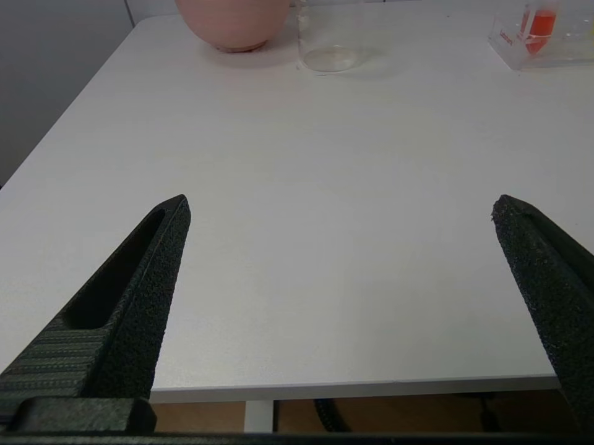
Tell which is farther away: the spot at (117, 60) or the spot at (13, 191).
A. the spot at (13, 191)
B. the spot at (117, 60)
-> B.
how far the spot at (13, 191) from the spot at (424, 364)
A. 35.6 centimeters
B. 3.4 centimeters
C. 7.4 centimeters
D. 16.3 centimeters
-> A.
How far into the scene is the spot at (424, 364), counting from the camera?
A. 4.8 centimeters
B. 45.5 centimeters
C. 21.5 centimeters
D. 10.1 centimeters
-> C.
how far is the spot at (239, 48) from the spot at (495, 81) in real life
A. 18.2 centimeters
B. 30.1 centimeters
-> B.
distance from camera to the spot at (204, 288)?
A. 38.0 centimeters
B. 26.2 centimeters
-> B.
